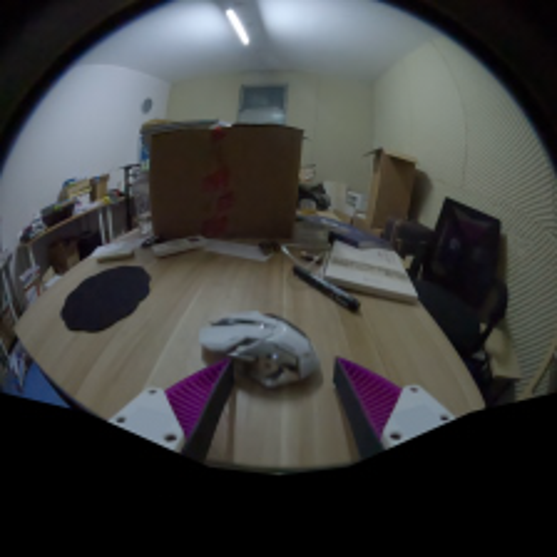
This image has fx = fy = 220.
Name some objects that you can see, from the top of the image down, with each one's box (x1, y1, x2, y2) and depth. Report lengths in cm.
- cardboard box: [149, 124, 303, 241]; 50.9 cm
- cardboard box: [366, 149, 418, 229]; 167.3 cm
- open notebook: [323, 241, 418, 301]; 39.4 cm
- black marker pen: [293, 266, 361, 311]; 33.4 cm
- white computer mouse: [199, 311, 321, 388]; 18.3 cm

